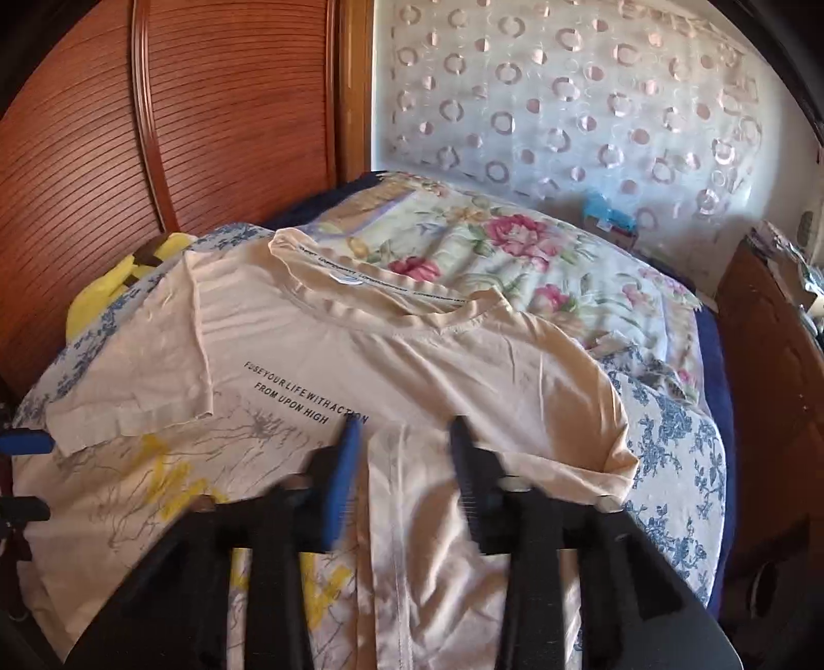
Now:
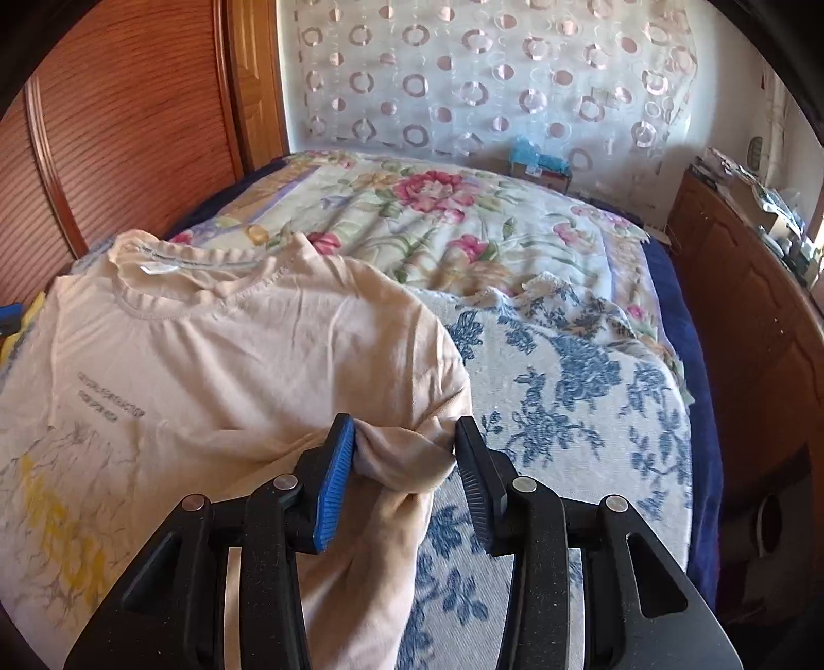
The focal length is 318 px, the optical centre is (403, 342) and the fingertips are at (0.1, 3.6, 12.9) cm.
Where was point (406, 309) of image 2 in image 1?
[589, 367]
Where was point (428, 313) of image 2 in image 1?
[602, 372]
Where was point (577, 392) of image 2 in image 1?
[669, 434]
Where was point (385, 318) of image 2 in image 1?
[576, 371]
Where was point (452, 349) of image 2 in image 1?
[618, 399]
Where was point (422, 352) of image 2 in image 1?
[604, 399]
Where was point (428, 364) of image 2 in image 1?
[608, 407]
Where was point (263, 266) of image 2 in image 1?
[469, 307]
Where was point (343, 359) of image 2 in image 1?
[550, 397]
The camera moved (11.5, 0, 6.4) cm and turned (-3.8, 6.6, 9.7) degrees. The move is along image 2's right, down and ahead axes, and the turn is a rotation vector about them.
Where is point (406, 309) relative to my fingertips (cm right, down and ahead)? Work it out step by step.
Same point in image 1: (589, 367)
Lens distortion: too large to triangulate
Depth by eye ≈ 16.1 cm
Right of the camera = (x − centre x) × depth ÷ focal length = (406 − 403) × 16.1 ÷ 318 = 0.2 cm
Down from the camera = (y − centre y) × depth ÷ focal length = (309 − 342) × 16.1 ÷ 318 = -1.7 cm
Offset = (right, down, depth) − fingertips = (0.2, -1.7, 16.1) − (0.1, 3.6, 12.9) = (0.1, -5.3, 3.2) cm
Between the fingers? no
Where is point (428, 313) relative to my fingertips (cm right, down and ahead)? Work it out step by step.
Same point in image 1: (602, 372)
Lens distortion: too large to triangulate
Depth by eye ≈ 15.7 cm
Right of the camera = (x − centre x) × depth ÷ focal length = (428 − 403) × 15.7 ÷ 318 = 1.2 cm
Down from the camera = (y − centre y) × depth ÷ focal length = (313 − 342) × 15.7 ÷ 318 = -1.4 cm
Offset = (right, down, depth) − fingertips = (1.2, -1.4, 15.7) − (0.1, 3.6, 12.9) = (1.1, -5.0, 2.8) cm
Between the fingers? no
